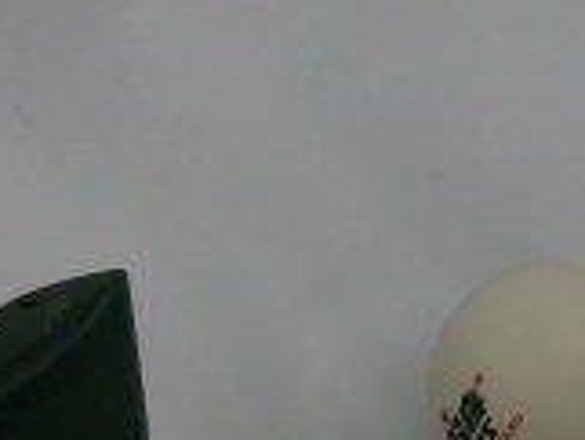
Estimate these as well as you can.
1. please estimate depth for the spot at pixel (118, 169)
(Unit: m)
0.177 metres
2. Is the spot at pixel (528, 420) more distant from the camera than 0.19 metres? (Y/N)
N
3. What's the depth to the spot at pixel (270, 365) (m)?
0.148 metres
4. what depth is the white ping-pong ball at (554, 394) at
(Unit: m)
0.102 metres
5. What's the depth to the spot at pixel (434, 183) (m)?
0.166 metres
